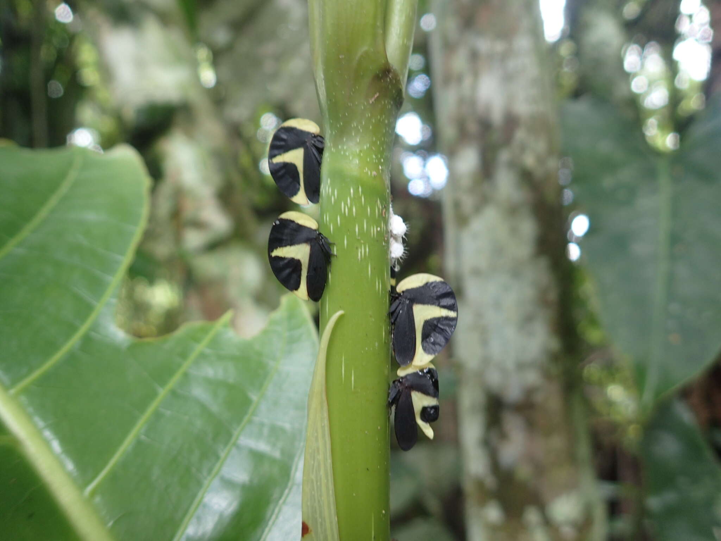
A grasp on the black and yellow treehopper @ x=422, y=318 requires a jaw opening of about 0.7 cm.
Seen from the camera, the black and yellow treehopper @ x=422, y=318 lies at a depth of 7.8 cm.
